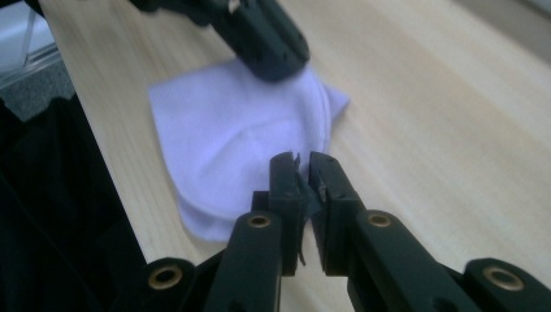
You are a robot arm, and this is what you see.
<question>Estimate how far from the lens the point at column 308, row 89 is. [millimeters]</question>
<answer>Depth: 130 mm.</answer>
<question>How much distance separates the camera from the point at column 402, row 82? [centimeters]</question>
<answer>Maybe 16.0 cm.</answer>
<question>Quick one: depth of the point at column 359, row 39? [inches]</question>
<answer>6.9 in, roughly.</answer>
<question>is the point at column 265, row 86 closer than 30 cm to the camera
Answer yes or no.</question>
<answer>Yes.</answer>
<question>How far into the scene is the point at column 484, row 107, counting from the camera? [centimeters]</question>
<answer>Looks like 15.1 cm.</answer>
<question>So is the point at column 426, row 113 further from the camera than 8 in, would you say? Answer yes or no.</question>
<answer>No.</answer>
